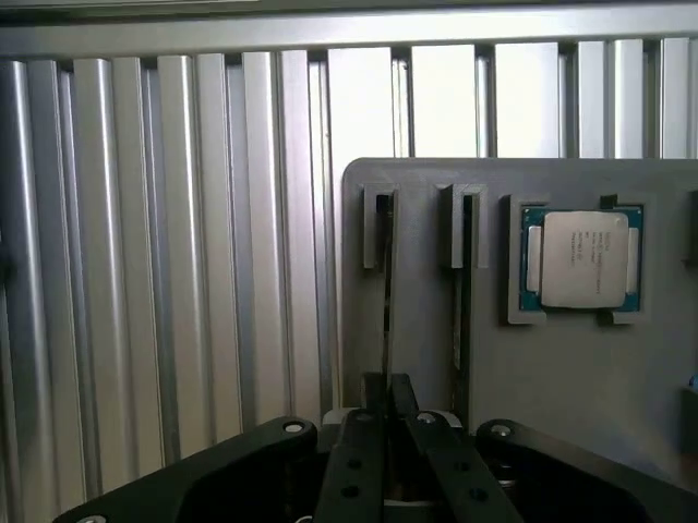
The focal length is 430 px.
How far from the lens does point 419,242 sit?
0.646ft

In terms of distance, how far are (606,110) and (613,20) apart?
4.2 centimetres

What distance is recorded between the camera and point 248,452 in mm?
92

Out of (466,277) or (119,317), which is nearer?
(466,277)

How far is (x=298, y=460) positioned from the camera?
10.0 centimetres

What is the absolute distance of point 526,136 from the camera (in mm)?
204

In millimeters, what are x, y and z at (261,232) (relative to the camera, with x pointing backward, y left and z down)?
(-207, 42, -16)

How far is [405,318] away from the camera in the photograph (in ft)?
0.651

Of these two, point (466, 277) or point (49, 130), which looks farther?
point (49, 130)

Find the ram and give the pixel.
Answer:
(386, 284)

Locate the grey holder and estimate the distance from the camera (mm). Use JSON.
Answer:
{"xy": [546, 371], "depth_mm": 199}

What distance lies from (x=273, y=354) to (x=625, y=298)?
0.162 metres

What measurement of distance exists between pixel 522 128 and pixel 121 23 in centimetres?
19.9

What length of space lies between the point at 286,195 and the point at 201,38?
3.37 inches

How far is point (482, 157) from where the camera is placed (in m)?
0.196

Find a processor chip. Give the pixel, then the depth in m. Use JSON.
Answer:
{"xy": [580, 257], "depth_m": 0.183}

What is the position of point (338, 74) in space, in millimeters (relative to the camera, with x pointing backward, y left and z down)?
(-203, 4, -91)

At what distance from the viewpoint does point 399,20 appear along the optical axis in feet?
0.665

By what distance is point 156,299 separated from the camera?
21.0cm
